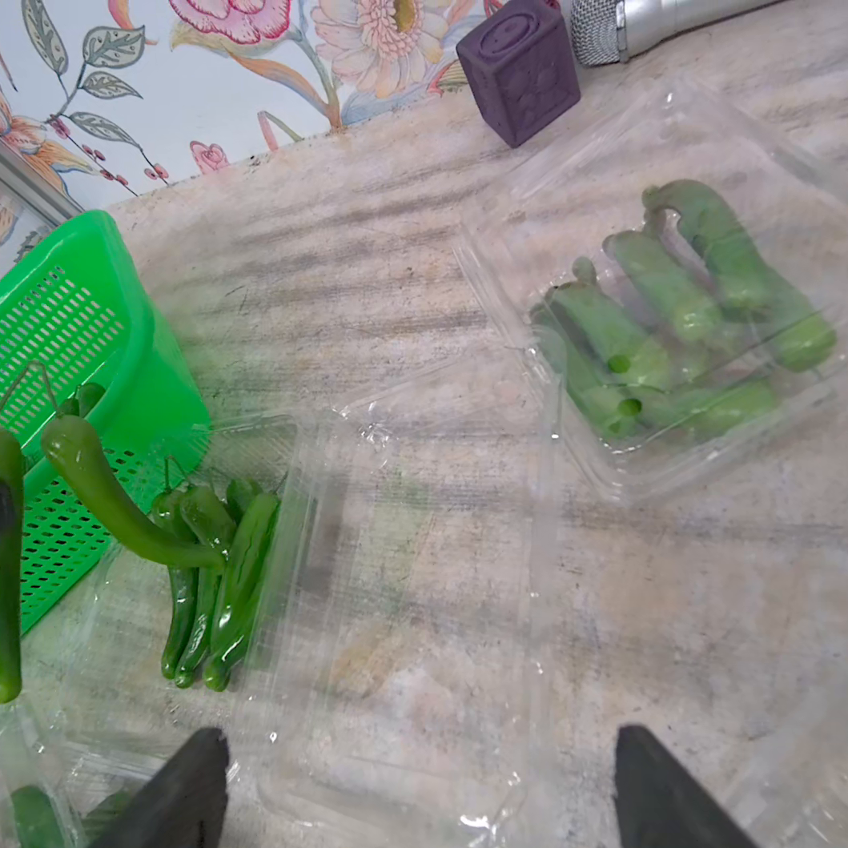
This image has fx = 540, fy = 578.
From the point of view of a person staring straight into this camera, is the container @ (759, 331) toward their right or left?
[A] right [B] left
Answer: B
To set a cup down as far from the container @ (759, 331) as possible, which side of the image should it go on, left or right?
[A] right [B] left
Answer: B
Taking the gripper as zero, is the dark purple cube @ (513, 51)'s sideways error toward the camera's left or right?
[A] right [B] left
Answer: A
